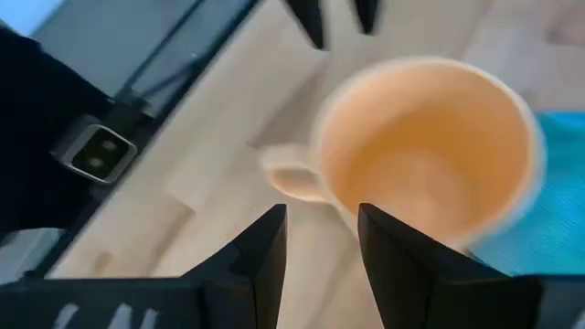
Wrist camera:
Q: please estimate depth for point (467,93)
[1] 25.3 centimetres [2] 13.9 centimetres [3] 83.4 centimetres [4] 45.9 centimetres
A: [2] 13.9 centimetres
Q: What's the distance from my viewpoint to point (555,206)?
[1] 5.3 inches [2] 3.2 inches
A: [1] 5.3 inches
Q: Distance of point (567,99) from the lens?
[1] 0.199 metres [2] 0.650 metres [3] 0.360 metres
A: [1] 0.199 metres
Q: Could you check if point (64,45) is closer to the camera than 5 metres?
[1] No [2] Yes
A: [2] Yes
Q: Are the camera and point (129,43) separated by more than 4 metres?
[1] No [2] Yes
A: [1] No
